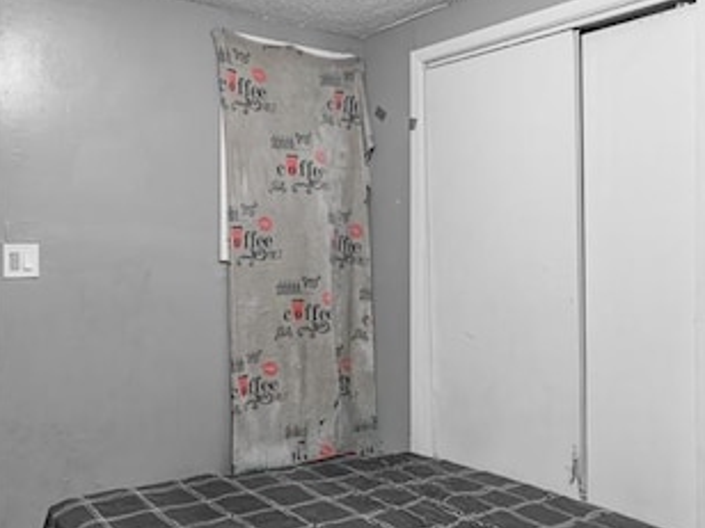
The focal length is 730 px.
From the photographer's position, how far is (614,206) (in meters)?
2.68

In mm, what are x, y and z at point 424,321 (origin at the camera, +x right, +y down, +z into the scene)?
(322, 257, 3343)

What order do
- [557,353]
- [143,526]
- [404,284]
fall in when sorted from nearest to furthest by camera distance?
[143,526]
[557,353]
[404,284]

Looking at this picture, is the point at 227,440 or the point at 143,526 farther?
the point at 227,440

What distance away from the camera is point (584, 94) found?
2.77 meters

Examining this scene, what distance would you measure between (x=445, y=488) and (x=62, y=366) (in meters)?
1.48

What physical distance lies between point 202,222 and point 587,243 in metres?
1.55

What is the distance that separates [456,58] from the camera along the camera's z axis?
3173 millimetres

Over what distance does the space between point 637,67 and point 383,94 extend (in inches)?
49.4

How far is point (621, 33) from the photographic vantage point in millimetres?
2652

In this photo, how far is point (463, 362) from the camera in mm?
3188

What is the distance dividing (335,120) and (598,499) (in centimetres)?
197

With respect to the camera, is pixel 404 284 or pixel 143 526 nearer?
pixel 143 526

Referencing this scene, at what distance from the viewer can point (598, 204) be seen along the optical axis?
2738mm

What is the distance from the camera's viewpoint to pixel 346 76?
3540 millimetres

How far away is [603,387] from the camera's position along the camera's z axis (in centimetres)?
273

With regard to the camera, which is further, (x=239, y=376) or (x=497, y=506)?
(x=239, y=376)

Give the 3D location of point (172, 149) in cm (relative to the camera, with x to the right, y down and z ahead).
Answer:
(-75, -48, 301)

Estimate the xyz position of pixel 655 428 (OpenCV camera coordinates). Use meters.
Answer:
(1.03, 0.56, 2.57)

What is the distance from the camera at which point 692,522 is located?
96.4 inches

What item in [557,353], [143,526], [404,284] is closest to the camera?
[143,526]

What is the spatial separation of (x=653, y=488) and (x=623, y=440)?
181 mm

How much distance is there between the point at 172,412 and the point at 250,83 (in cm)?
146
